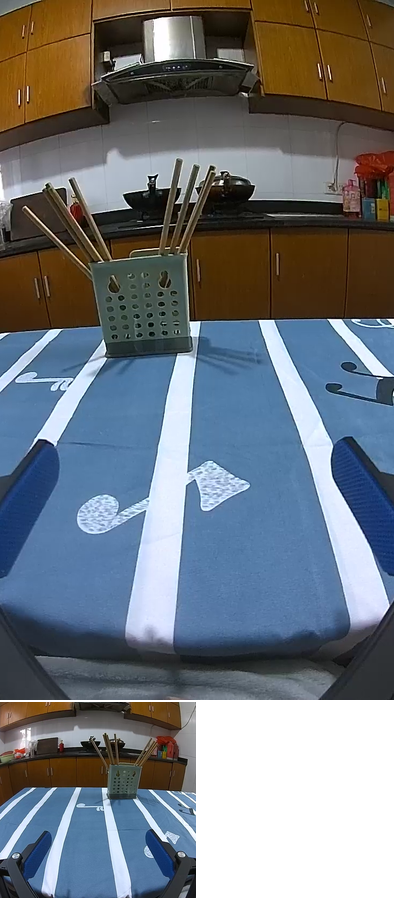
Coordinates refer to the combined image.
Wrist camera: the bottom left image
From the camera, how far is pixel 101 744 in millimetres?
1897

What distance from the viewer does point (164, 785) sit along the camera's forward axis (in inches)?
68.19

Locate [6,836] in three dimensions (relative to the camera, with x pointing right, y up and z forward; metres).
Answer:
(-0.256, -0.104, 0.227)

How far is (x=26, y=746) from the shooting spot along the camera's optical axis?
5.747 feet

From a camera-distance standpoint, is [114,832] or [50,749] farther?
[50,749]

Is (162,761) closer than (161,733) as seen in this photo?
Yes

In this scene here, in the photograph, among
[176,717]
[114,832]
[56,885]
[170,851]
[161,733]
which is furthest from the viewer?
[161,733]

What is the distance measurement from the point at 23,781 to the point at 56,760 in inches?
26.20

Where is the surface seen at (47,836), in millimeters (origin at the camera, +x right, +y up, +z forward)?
(-50, -36, 101)

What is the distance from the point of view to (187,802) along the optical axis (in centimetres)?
47.4

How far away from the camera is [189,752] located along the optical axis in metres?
1.439

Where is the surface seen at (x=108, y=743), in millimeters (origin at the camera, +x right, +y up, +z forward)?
(36, 189, 344)

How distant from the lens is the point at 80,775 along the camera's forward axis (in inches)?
61.31

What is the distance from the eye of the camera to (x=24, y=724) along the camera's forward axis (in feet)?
4.859

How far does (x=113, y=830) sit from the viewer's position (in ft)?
0.968

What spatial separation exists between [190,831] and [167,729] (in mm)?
2575

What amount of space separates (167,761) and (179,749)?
0.653 metres

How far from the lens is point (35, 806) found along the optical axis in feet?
1.301

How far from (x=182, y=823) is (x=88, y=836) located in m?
0.321

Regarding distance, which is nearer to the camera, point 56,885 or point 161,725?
point 56,885

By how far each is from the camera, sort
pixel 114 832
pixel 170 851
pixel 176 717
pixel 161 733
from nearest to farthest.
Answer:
pixel 170 851
pixel 114 832
pixel 176 717
pixel 161 733

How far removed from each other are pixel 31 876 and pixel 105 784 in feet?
5.327

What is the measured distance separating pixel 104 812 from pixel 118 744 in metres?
1.543
